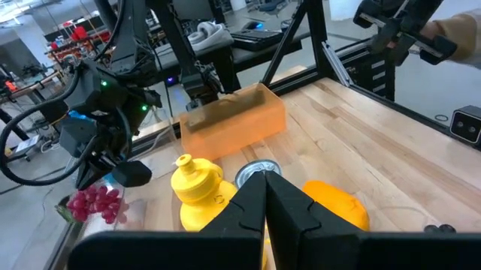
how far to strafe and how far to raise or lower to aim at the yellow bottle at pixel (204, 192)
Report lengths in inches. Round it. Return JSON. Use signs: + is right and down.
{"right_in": -2, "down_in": 3}

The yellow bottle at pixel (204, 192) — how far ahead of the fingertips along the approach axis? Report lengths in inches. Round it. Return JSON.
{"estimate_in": 4}

